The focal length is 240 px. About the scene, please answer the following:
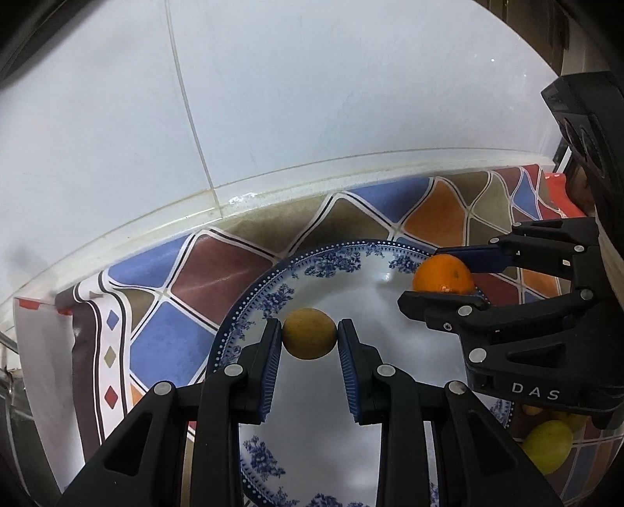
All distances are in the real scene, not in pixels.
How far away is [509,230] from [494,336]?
0.240m

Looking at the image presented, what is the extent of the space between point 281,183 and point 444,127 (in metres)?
0.178

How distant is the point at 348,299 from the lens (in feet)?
0.562

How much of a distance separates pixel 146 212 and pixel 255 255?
99mm

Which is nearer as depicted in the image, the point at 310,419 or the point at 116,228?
the point at 310,419

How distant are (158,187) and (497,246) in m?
0.233

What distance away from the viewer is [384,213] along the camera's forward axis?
0.201 m

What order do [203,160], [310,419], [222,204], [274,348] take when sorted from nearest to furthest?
[274,348], [310,419], [203,160], [222,204]

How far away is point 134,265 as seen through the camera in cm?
15.4

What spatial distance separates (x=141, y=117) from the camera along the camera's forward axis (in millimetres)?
102

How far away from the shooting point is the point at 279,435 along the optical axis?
116 millimetres

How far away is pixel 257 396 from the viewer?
2.79 inches

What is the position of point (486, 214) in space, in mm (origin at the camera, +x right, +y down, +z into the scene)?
(217, -62, 230)

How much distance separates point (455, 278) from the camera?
11.7 cm

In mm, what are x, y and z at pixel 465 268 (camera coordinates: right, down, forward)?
(95, 2, 123)

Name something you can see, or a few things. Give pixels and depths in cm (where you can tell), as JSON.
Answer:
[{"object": "small yellow fruit", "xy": [309, 332], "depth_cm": 11.3}, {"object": "yellow-green fruit", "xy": [548, 444]}, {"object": "orange mandarin", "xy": [443, 274], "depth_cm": 12.0}, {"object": "white tiled wall", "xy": [312, 97], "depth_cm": 13.8}]

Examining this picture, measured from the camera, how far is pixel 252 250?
0.185 metres

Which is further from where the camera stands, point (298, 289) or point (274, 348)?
point (298, 289)
